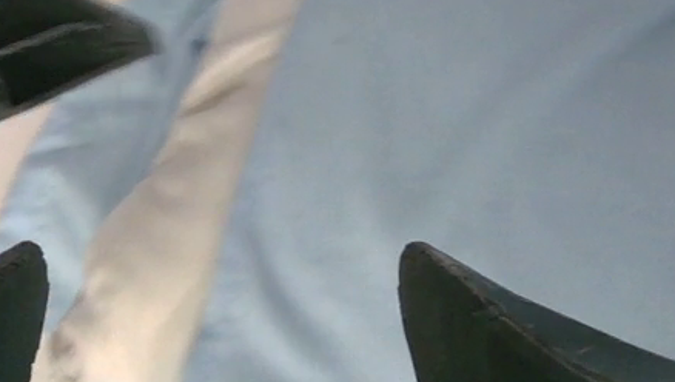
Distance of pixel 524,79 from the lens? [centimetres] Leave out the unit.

28.8

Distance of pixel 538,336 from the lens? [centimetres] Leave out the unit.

9.5

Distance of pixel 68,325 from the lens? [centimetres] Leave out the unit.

33.5

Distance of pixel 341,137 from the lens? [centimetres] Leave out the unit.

27.9

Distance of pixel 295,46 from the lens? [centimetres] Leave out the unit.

29.1

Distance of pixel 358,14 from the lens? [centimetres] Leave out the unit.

29.3

